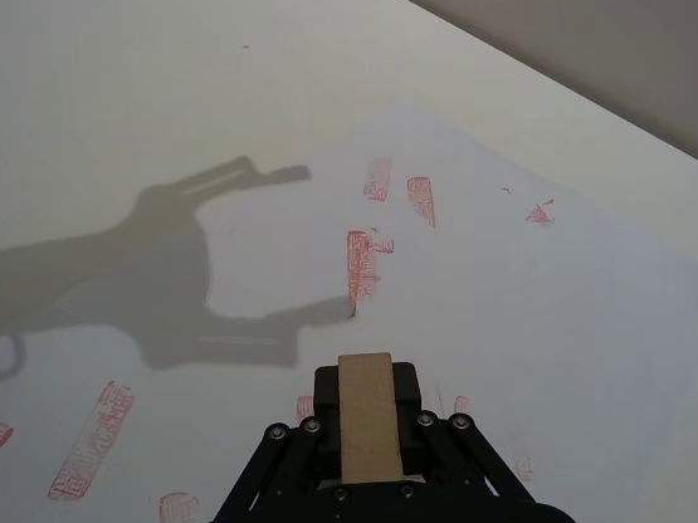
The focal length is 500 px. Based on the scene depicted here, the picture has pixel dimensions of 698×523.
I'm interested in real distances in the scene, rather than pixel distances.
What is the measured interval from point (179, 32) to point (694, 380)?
12.55 inches

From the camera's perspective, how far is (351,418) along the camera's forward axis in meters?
0.143

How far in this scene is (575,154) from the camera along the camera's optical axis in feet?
0.802

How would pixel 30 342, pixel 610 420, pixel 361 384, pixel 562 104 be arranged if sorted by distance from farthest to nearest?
pixel 562 104
pixel 30 342
pixel 610 420
pixel 361 384

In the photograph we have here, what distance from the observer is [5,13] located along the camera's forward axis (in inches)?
12.47

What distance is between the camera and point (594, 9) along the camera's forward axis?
28.3 cm

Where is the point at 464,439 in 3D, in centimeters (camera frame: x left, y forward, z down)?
(-3.2, 13.7, 4.9)

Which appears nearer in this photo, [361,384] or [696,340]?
[361,384]

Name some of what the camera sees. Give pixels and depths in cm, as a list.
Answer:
- paper (553,294): 20.4 cm
- stamp (366,419): 14.3 cm

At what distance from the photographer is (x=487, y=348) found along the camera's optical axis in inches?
7.61

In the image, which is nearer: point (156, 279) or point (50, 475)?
point (50, 475)

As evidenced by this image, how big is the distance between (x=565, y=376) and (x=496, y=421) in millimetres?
33

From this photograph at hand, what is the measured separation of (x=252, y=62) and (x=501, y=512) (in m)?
0.260

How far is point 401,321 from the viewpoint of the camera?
0.659ft

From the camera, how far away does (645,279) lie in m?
0.205

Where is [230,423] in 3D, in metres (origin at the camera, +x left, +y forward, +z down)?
(0.044, 0.184, 0.060)

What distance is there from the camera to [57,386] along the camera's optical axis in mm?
197

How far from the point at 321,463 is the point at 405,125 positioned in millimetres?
175
